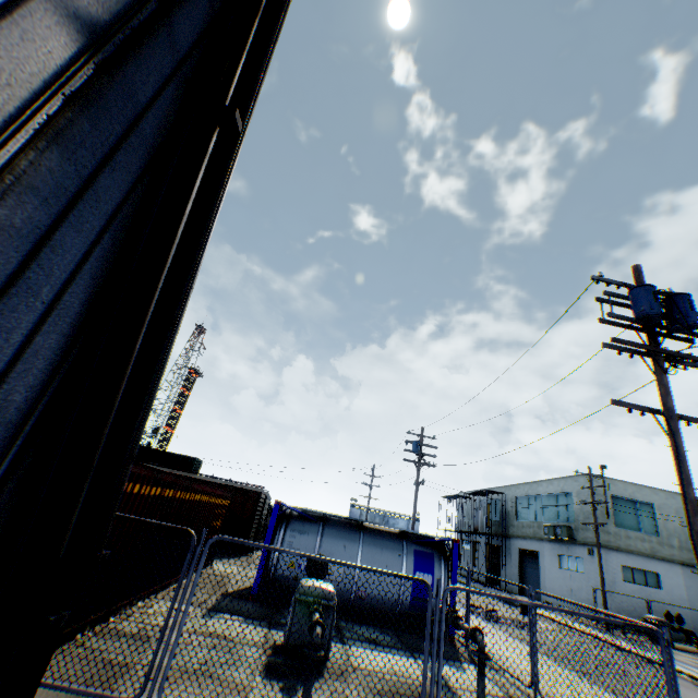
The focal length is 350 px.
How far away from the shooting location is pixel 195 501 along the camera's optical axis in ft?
37.6

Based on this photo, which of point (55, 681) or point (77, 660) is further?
point (77, 660)

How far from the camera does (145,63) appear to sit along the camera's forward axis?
291 cm

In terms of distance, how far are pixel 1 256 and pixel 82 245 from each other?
630mm

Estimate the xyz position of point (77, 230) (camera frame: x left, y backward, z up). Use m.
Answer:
(2.02, -2.61, 0.88)

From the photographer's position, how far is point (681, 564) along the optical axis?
26062 mm

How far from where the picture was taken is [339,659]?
25.9 ft

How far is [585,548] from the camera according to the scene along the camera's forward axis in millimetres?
26906

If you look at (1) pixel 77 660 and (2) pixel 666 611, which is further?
(2) pixel 666 611

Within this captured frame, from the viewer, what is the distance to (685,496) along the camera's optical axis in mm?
6508

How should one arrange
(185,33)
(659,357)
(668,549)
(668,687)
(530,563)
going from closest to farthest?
1. (185,33)
2. (668,687)
3. (659,357)
4. (668,549)
5. (530,563)

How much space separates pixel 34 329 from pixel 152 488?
22.8 ft

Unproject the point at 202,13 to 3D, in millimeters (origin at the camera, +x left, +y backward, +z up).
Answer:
(1480, -3521, 3384)

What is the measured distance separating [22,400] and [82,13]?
2609mm

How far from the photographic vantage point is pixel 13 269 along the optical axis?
7.18 feet

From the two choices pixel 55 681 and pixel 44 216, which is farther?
pixel 55 681

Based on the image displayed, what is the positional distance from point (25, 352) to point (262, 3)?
512cm

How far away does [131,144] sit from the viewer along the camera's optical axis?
2953 mm

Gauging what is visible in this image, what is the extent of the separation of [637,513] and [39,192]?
124 feet

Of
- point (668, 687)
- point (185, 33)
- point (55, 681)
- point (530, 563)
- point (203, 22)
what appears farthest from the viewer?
point (530, 563)

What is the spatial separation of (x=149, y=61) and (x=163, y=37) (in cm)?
31

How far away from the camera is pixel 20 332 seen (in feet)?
7.63

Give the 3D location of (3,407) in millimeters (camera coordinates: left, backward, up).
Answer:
(2307, -2332, -390)
